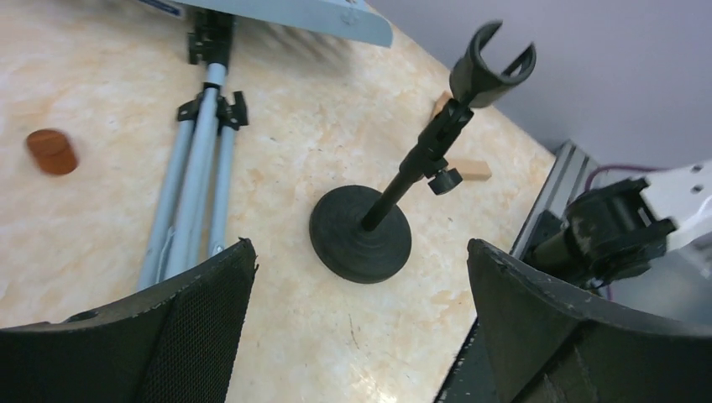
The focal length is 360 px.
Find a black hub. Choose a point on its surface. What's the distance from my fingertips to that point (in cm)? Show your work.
Where the fingertips would meet: at (361, 248), depth ≈ 14.9 cm
Black hub: at (364, 255), depth ≈ 36.3 cm
Ahead = object depth - fingertip depth = 36.3 - 14.9 = 21.4 cm
Right of the fingertips ≈ 0.3 cm
Down from the fingertips ≈ 3.5 cm
Distance = √(ahead² + right² + down²) = √(21.4² + 0.3² + 3.5²) = 21.7 cm
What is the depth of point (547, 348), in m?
0.087
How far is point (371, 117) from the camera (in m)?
0.503
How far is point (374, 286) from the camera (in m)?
0.369
